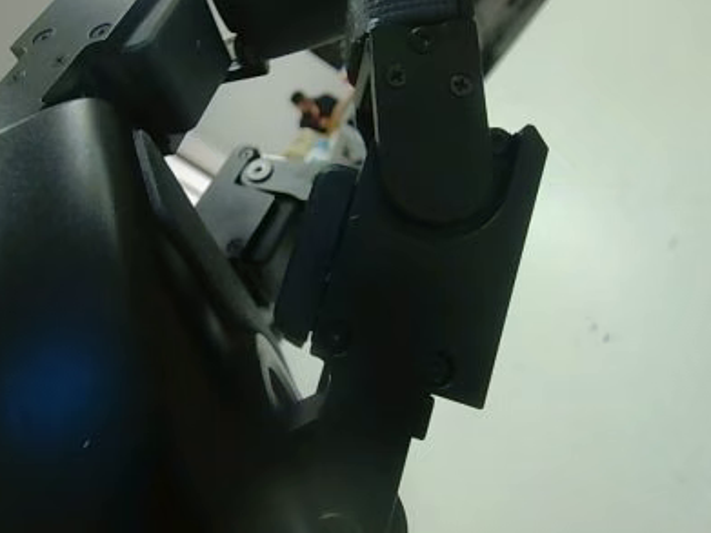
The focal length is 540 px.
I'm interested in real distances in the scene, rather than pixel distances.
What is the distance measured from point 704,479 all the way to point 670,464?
12mm

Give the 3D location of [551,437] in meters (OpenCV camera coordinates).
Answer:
(0.077, 0.067, 0.225)

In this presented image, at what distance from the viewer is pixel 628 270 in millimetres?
238

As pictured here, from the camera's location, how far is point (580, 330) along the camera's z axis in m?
0.245

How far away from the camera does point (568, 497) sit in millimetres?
201

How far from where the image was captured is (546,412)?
0.773 ft

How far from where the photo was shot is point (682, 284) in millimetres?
207

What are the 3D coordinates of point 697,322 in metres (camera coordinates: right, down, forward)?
(0.113, 0.018, 0.191)

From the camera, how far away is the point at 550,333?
0.265m

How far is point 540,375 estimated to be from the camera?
0.252m

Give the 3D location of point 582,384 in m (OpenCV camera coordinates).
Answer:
(0.089, 0.046, 0.225)

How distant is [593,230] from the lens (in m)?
0.278

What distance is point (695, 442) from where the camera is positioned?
0.169m
